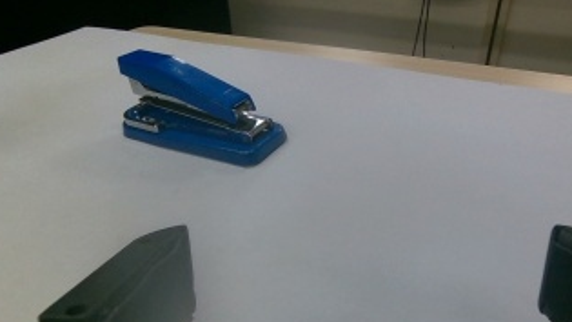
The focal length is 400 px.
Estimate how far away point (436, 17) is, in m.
1.356
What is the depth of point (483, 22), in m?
1.316
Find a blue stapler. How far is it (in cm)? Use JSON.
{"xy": [193, 117], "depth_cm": 28.7}
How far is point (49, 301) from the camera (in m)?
0.190
